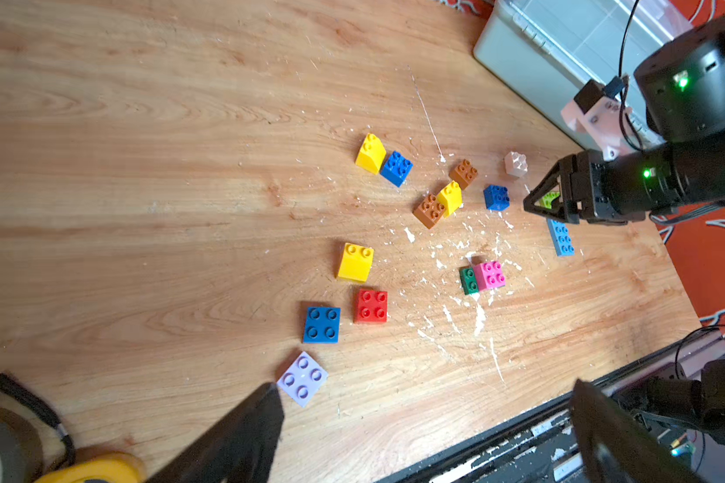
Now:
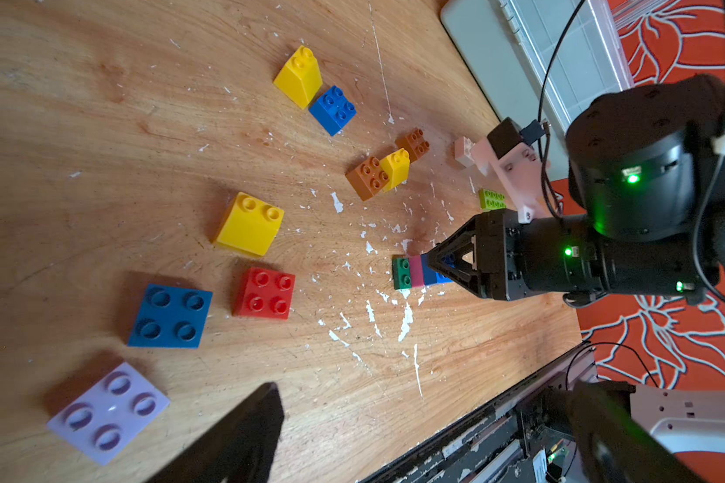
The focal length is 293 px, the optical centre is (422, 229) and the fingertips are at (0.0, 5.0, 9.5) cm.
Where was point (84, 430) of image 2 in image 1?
[292, 387]
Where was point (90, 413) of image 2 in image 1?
[293, 378]
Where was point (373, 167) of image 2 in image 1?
[431, 202]
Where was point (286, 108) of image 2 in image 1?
[365, 177]
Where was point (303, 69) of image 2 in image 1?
[371, 149]
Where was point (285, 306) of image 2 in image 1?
[383, 313]
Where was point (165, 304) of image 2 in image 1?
[318, 317]
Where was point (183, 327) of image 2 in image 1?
[328, 330]
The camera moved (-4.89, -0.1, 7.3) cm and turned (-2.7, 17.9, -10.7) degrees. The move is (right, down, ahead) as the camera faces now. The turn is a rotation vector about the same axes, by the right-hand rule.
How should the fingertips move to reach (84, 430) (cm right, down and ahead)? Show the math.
Match in image 1: (292, 387)
Lens distortion: small, but non-square pixels can throw off triangulation
Depth by eye ≈ 13.6 cm
Right of the camera ≈ -15.7 cm
Down from the camera ≈ 8.7 cm
Offset = (right, down, depth) - fingertips = (-15.7, 8.7, 13.6) - (0.0, 5.0, 9.5) = (-15.7, 3.7, 4.1) cm
If I closed now, would that point be between the fingertips? no
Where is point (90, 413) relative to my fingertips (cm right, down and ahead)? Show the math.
Match in image 1: (293, 378)
Lens distortion: small, but non-square pixels can throw off triangulation
Depth by eye ≈ 13.8 cm
Right of the camera ≈ -15.7 cm
Down from the camera ≈ 8.2 cm
Offset = (right, down, depth) - fingertips = (-15.7, 8.2, 13.8) - (0.0, 5.0, 9.5) = (-15.7, 3.2, 4.3) cm
If I closed now, would that point be between the fingertips? no
